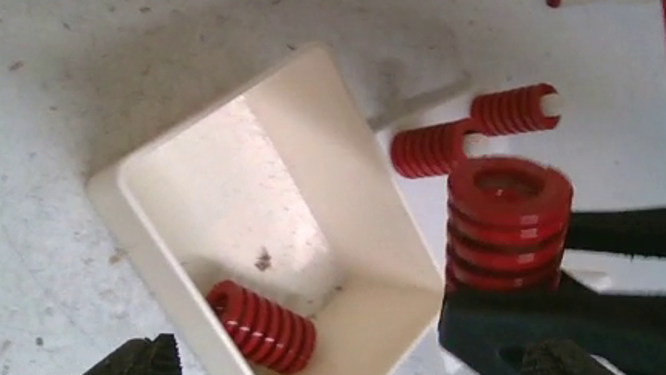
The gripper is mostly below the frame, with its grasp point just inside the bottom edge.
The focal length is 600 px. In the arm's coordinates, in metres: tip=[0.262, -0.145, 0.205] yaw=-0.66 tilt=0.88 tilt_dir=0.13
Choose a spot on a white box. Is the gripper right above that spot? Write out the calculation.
White box: pixel (270, 193)
Going straight down, the gripper lands at: (48, 295)
Error right in the picture: about 0.104 m
Error up in the picture: about 0.047 m
Picture right, in the arm's axes = (cos(yaw), sin(yaw)) = (cos(-0.66), sin(-0.66)) = (0.790, -0.613)
Picture up, in the arm's axes = (-sin(yaw), cos(yaw)) = (0.613, 0.790)
Move = error right * picture right + error up * picture up = 0.104 * (0.790, -0.613) + 0.047 * (0.613, 0.790) = (0.111, -0.027) m
New position = tip + move = (0.262, -0.145) + (0.111, -0.027) = (0.373, -0.172) m
Distance to move = sqrt(0.111^2 + (-0.027)^2) = 0.114 m
Lined up (within 0.02 m)? 0.114 >= 0.02, so no
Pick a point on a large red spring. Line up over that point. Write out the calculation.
Large red spring: pixel (523, 108)
Going straight down, the gripper lands at: (48, 295)
Error right in the picture: about 0.255 m
Error up in the picture: about 0.103 m
Picture right, in the arm's axes = (cos(yaw), sin(yaw)) = (cos(-0.66), sin(-0.66)) = (0.790, -0.613)
Picture up, in the arm's axes = (-sin(yaw), cos(yaw)) = (0.613, 0.790)
Move = error right * picture right + error up * picture up = 0.255 * (0.790, -0.613) + 0.103 * (0.613, 0.790) = (0.265, -0.075) m
New position = tip + move = (0.262, -0.145) + (0.265, -0.075) = (0.527, -0.220) m
Distance to move = sqrt(0.265^2 + (-0.075)^2) = 0.275 m
Lined up already (within 0.02 m)? 0.275 >= 0.02, so no
